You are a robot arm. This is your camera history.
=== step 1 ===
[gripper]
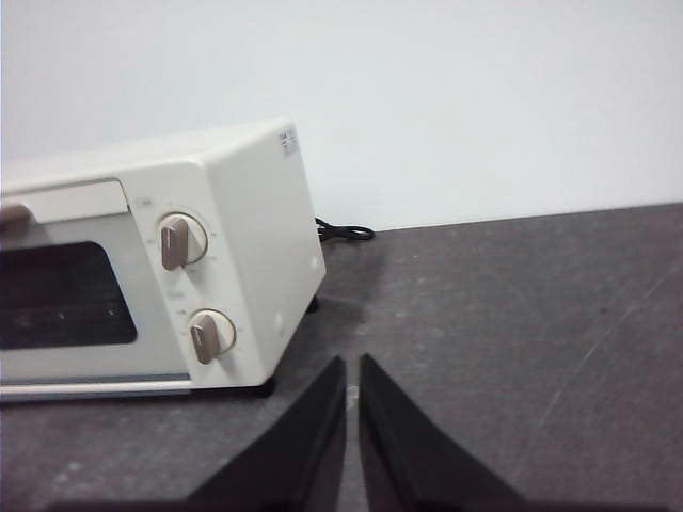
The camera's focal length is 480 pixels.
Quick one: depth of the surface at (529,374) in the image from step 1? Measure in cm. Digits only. 37.5
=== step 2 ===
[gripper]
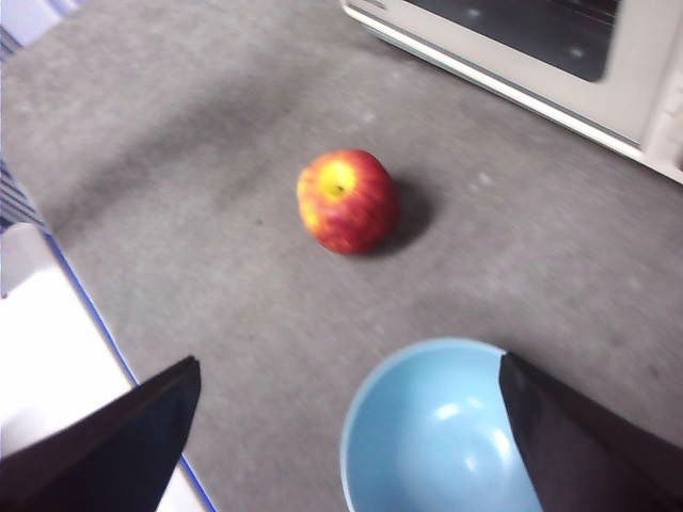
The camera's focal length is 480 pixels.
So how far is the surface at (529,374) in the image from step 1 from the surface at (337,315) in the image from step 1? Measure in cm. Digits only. 21.0
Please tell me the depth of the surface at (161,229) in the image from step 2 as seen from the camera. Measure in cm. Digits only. 43.7
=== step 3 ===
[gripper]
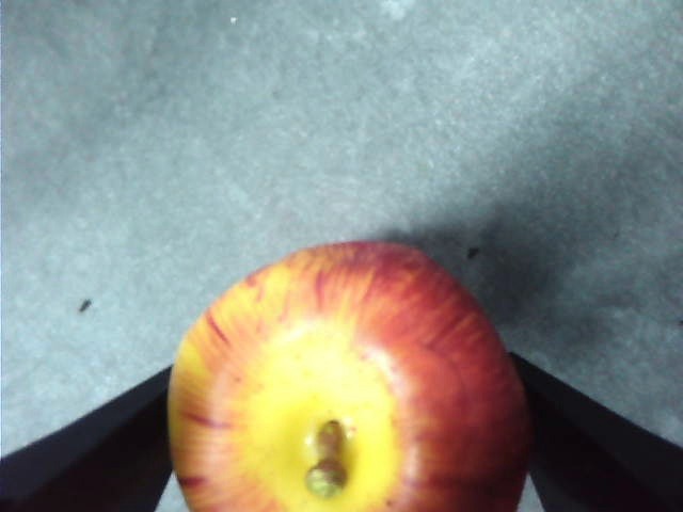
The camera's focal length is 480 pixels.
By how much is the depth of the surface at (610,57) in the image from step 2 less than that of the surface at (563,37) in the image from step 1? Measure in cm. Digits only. 32.6
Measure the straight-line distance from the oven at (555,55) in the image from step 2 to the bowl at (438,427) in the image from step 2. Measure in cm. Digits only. 24.8
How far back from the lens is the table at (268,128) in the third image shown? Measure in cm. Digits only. 14.6
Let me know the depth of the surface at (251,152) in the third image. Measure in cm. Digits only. 14.7
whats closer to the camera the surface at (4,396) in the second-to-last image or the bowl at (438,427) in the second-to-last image bowl at (438,427) in the second-to-last image
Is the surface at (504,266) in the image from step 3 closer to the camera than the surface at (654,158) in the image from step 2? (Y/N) Y.
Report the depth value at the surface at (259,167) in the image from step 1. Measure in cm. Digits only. 39.4
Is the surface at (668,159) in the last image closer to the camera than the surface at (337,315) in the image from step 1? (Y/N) Y.
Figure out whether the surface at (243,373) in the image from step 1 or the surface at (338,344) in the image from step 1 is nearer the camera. surface at (243,373) in the image from step 1
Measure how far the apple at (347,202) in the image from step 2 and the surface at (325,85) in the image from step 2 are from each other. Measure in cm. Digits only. 19.2
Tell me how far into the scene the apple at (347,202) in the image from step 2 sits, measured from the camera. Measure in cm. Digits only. 32.6
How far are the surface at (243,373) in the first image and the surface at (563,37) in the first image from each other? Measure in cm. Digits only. 55.5
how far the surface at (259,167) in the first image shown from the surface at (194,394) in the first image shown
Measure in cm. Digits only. 20.6
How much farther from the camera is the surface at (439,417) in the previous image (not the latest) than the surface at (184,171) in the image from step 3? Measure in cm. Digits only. 14.4
